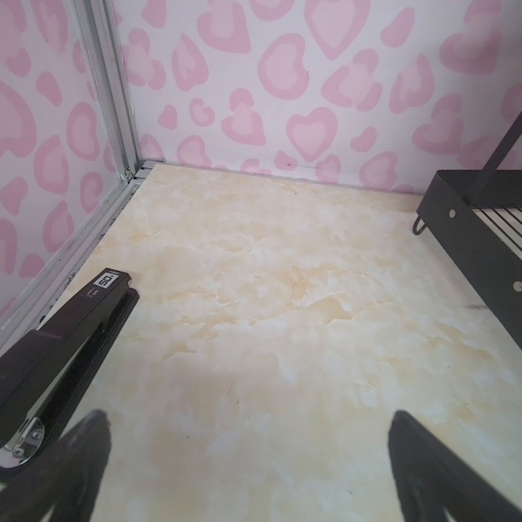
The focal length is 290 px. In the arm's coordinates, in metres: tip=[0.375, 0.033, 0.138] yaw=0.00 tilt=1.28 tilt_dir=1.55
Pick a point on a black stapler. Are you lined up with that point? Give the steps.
Black stapler: at (55, 362)
Spot straight below the gripper: (232, 510)
Offset right in the image: about -0.120 m
Offset up in the image: about 0.067 m
Image right, in the arm's axes = (cos(yaw), sin(yaw)) = (cos(0.00), sin(0.00)) = (1.000, 0.000)
Image up, in the arm's axes = (-sin(yaw), cos(yaw)) = (0.000, 1.000)
Move = offset right * image right + offset up * image up = -0.120 * (1.000, 0.000) + 0.067 * (0.000, 1.000) = (-0.120, 0.067) m
Goal = tip + move = (0.375, 0.033) + (-0.120, 0.067) = (0.255, 0.100) m
Length of the move = sqrt((-0.120)^2 + 0.067^2) = 0.137 m
Lined up (within 0.02 m)? 0.137 >= 0.02, so no
